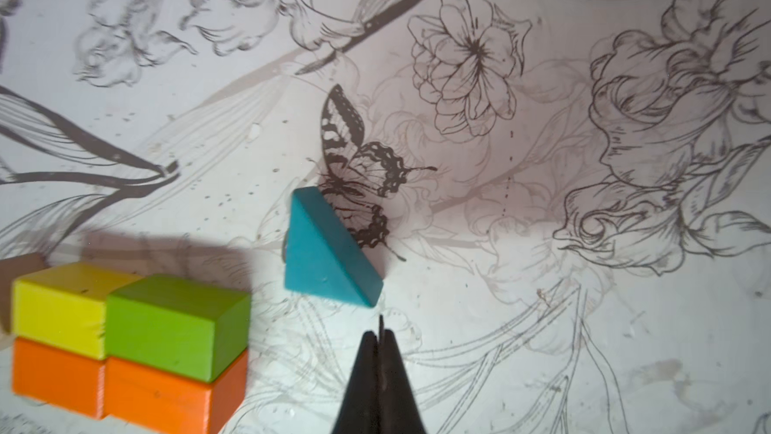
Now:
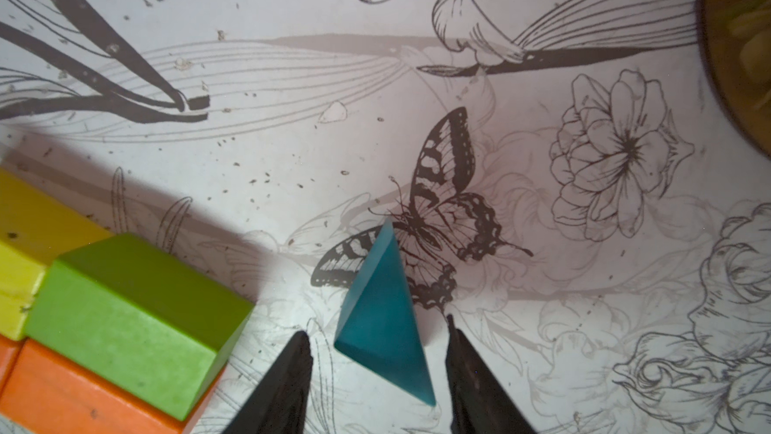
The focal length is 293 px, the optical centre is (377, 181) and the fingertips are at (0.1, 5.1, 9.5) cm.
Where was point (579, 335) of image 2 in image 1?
[507, 220]
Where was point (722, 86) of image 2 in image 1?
out of view
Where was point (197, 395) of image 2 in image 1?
[215, 361]
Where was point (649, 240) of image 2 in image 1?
[530, 112]
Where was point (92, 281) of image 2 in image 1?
[131, 301]
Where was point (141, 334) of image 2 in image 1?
[168, 327]
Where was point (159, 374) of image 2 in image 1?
[185, 351]
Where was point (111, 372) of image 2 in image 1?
[158, 361]
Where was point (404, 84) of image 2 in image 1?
[291, 89]
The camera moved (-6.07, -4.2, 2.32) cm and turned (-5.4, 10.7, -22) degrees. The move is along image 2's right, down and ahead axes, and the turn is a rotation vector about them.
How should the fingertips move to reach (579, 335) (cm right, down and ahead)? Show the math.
Same point in image 1: (507, 220)
Lens distortion: small
With the camera's turn undone = (507, 220) rotated by (5.4, -10.7, 22) degrees = (429, 224)
Parallax in x = 429 - 579 = -150 px
Pixels from centre = 429 - 377 = 52 px
Depth = (focal length * move right - pixels from centre * move ahead) / parallax = (293 * (-6.07) - 52 * 2.32) / (-150) = (-1778.51 - 120.64) / (-150) = -1899.15 / (-150) = 12.7 cm
Right of the camera: about 8.8 cm
Down from the camera: about 6.3 cm
Offset = (right, down, depth) - fingertips = (8.8, 6.3, 12.7) - (0.1, 5.1, 9.5) = (8.7, 1.2, 3.2) cm
Is that point where the fingertips would close? no
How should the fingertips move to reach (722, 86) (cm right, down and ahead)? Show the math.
Same point in image 1: out of view, so can't triangulate
Depth by eye: about 11.3 cm
Right of the camera: about 13.4 cm
Down from the camera: about -3.4 cm
Offset = (right, down, depth) - fingertips = (13.4, -3.4, 11.3) - (0.1, 5.1, 9.5) = (13.3, -8.5, 1.8) cm
Is that point where the fingertips would close? no
